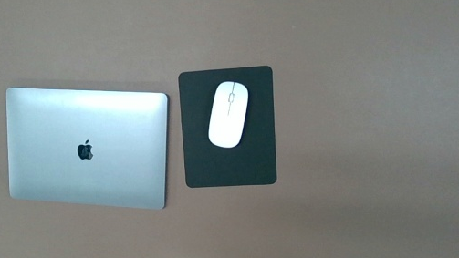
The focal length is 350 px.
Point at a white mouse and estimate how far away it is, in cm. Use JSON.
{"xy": [230, 100], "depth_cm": 60.1}
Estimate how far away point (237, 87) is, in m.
0.601
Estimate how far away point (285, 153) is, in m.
0.626
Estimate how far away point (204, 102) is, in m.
0.627
